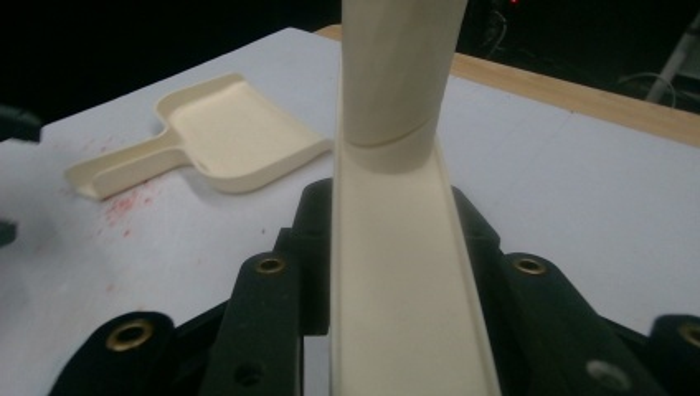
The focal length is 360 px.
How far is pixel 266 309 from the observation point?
0.060 metres

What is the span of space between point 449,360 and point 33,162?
0.395m

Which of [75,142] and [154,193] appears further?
[75,142]

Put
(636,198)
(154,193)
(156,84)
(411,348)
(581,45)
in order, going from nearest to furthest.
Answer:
(411,348)
(636,198)
(154,193)
(156,84)
(581,45)

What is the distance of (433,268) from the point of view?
7.5cm

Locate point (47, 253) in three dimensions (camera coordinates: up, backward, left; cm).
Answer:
(-3.7, -23.9, 20.3)

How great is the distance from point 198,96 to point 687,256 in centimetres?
41.5

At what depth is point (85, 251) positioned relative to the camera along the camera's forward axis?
23.8 cm

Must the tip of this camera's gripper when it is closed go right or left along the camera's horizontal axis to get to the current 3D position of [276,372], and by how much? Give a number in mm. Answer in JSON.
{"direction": "left", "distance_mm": 19}

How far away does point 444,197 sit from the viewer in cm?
8.9

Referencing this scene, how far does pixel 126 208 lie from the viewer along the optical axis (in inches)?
10.48

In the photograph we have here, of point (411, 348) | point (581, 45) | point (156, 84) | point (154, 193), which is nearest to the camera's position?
point (411, 348)

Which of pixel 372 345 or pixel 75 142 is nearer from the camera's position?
pixel 372 345

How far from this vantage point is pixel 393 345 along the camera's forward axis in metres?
0.065

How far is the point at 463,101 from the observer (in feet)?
1.141

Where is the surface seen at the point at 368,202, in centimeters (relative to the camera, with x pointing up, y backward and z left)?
(-0.1, -8.8, -0.5)

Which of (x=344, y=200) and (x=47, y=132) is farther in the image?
(x=47, y=132)

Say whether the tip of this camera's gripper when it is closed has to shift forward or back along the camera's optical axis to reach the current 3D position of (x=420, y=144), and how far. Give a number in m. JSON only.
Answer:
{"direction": "back", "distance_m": 0.019}

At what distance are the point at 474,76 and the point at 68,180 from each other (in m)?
0.410

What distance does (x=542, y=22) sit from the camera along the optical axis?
156.8 cm

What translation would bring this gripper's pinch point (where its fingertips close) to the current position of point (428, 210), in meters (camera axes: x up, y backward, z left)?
(0.004, 0.026, -0.010)

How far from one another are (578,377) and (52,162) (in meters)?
0.401

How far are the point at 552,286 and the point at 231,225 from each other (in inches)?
8.57

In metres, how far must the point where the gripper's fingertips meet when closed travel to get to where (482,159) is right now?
0.200

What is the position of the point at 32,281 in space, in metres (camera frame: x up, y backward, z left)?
(-0.052, -0.223, 0.199)

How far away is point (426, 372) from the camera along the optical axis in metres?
0.061

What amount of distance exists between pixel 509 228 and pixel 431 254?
0.579ft
